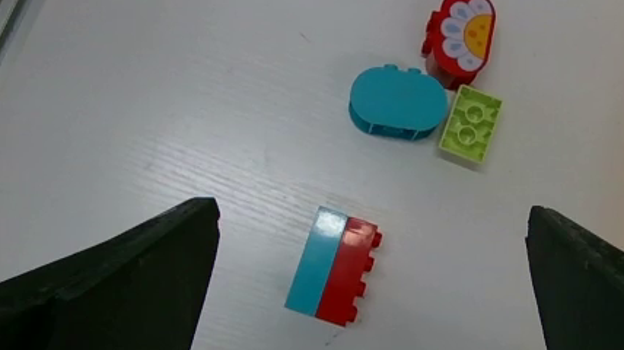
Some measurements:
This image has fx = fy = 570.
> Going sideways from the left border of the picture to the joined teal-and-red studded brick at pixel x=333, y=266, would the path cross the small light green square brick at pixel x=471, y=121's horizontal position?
no
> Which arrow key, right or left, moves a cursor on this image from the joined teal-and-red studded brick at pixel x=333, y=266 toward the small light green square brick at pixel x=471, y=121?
right
